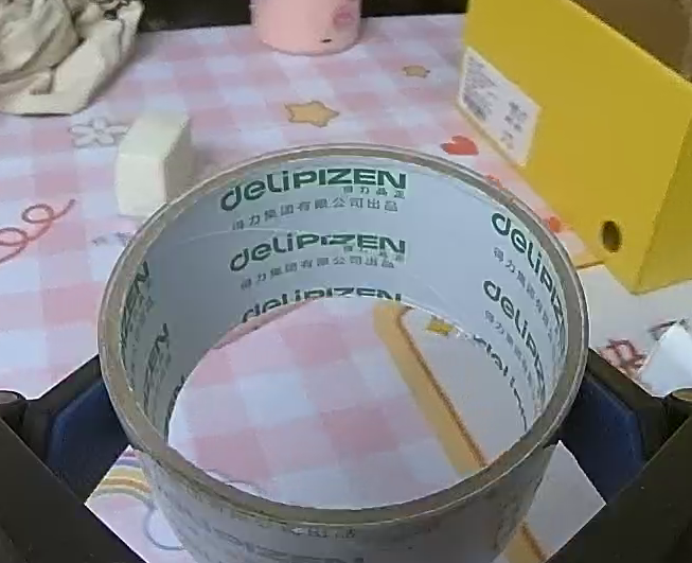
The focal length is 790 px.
camera-to-spot at [685, 51] distance: 58.8 centimeters
depth reading for the spot at [453, 5]: 73.0 centimeters
camera depth of the spot at [590, 188]: 42.4 centimeters
the spot at [22, 153] distance to camera: 46.1 centimeters
the spot at [327, 409] z-depth: 33.4 centimeters
farther item, the spot at [457, 44] vs the spot at [66, 198]: the spot at [457, 44]
